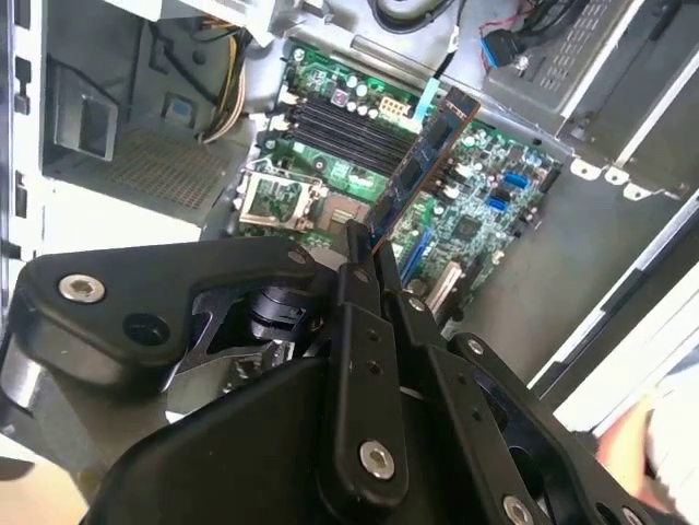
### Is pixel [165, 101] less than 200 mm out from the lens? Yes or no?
No.

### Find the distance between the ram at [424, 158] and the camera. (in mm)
138

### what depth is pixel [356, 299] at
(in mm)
109

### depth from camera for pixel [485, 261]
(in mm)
419

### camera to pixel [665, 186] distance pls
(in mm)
235

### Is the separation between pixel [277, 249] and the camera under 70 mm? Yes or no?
No.

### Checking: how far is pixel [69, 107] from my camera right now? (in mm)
203

